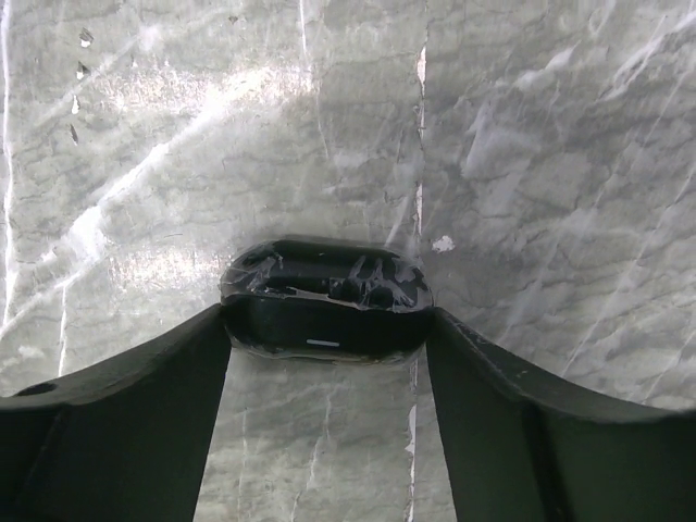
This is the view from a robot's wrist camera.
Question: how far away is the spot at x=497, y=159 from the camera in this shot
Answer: 13.6 centimeters

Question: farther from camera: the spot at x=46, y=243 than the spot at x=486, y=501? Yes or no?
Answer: yes

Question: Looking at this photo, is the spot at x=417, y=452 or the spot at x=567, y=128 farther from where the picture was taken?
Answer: the spot at x=417, y=452

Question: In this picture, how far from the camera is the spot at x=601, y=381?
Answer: 16.0 centimeters

